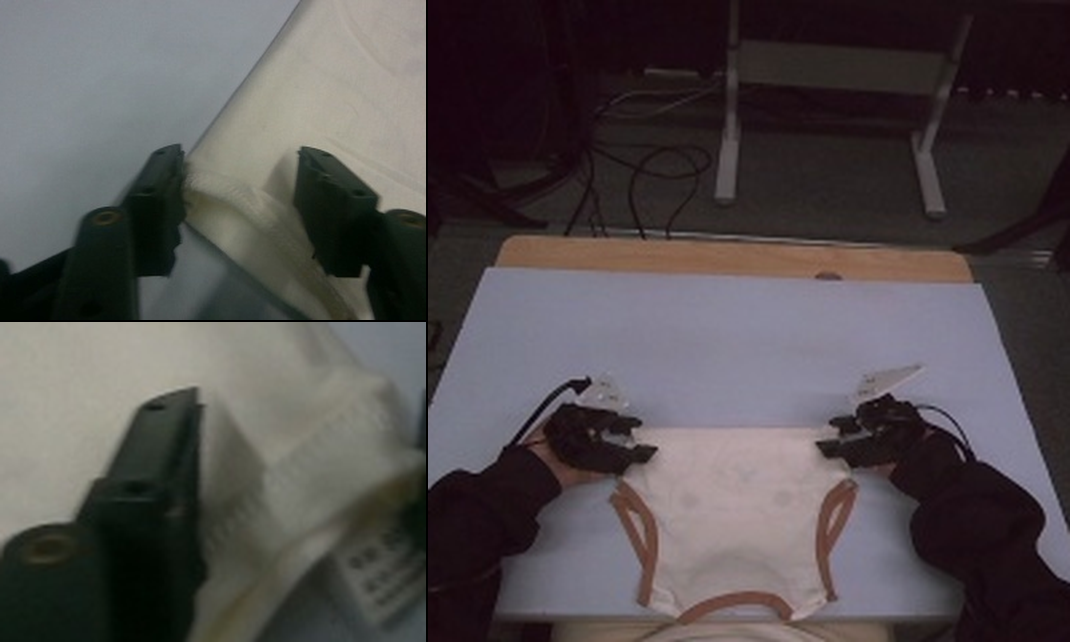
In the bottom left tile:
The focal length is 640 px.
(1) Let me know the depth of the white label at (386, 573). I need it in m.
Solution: 0.086 m
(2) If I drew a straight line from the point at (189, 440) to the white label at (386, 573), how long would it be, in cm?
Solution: 3.2 cm
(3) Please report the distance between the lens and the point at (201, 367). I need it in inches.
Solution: 3.9 in
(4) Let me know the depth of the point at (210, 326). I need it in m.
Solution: 0.102 m
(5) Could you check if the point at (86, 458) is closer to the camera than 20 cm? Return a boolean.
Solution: true
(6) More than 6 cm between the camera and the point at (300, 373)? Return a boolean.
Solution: true
